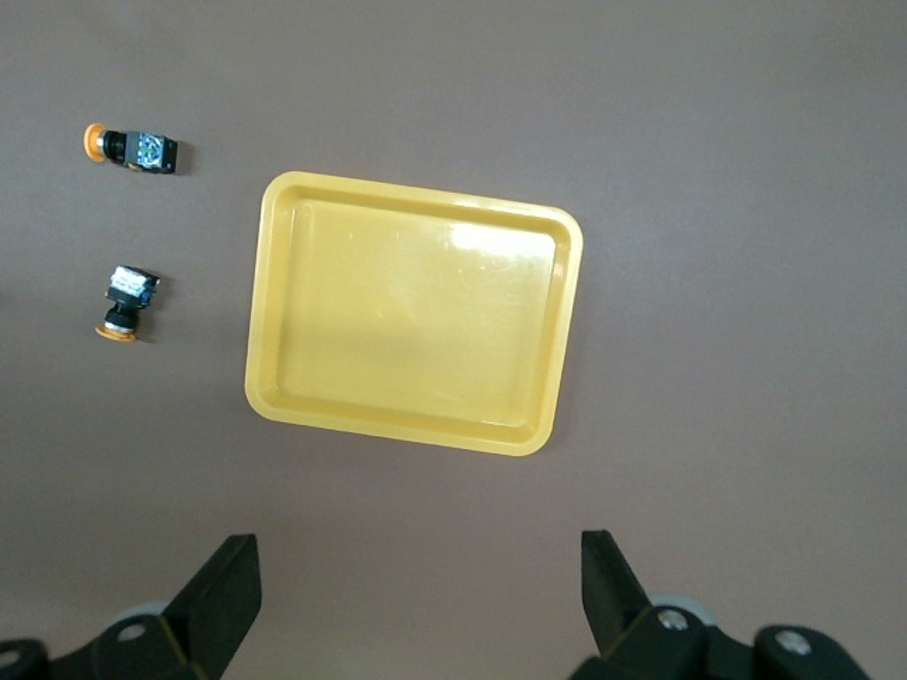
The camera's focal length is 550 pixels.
> how should the end effector move to reach the yellow tray at pixel column 414, row 312, relative to itself
31 mm left, 41 mm up, 443 mm forward
